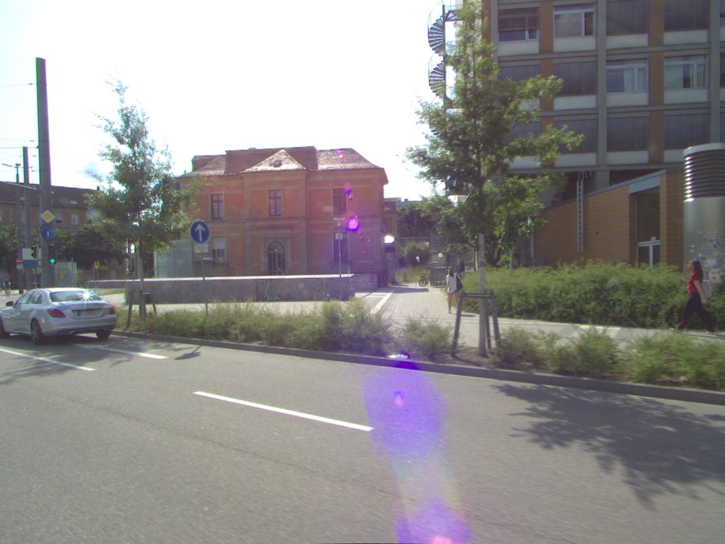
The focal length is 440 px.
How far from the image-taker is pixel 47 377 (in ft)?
24.1

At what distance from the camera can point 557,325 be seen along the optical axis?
38.5ft

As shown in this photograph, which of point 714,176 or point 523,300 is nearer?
point 714,176

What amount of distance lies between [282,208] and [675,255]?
32863 mm

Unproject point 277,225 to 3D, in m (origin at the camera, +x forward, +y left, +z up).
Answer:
(42.91, 8.17, 4.23)

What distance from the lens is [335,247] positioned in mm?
48199

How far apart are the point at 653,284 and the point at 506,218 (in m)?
5.95

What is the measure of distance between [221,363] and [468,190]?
556 cm

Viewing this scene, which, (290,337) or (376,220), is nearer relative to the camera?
(290,337)

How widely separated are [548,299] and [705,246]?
12.8 ft

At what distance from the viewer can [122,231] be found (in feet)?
44.9

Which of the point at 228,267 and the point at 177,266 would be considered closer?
the point at 177,266

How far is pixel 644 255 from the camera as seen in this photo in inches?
775

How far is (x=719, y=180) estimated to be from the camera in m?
10.7

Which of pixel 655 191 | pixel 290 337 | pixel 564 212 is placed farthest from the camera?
pixel 564 212

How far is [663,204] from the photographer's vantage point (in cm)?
1747

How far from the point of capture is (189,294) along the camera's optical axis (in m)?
26.3

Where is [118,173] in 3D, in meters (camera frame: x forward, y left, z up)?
(14.72, 7.95, 3.07)

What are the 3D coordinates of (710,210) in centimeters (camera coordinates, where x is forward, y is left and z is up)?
(1071, -845, 143)

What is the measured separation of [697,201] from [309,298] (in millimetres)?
17701

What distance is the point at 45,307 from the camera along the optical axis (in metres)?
11.6

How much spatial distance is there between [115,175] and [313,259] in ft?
94.4

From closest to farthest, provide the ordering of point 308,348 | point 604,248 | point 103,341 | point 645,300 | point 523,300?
point 308,348 < point 645,300 < point 103,341 < point 523,300 < point 604,248
